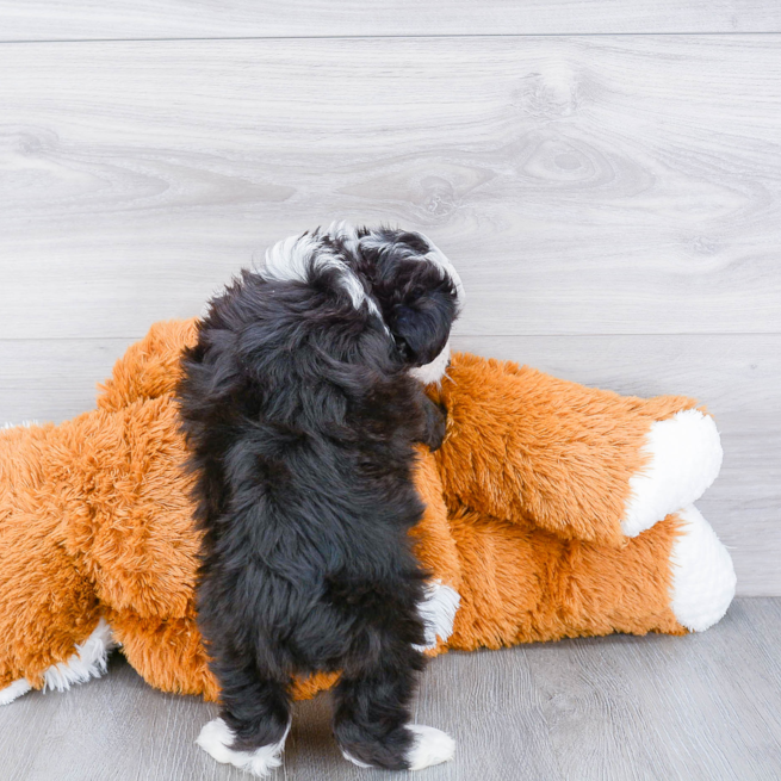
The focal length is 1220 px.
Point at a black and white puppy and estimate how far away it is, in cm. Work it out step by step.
Pixel: (321, 490)
Opposite edges: (273, 767), (330, 228)
Apparent span = √((330 - 273)² + (767 - 228)²) = 542 px
Actual span ≈ 31.6 cm
Depth = focal length · actual span / apparent span = 1220 · 31.6 / 542 = 71.1 cm
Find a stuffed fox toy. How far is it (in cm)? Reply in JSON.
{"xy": [132, 530], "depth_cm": 81.4}
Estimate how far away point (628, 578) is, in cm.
86.6
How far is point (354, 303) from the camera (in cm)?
71.3
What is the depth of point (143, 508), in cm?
81.9
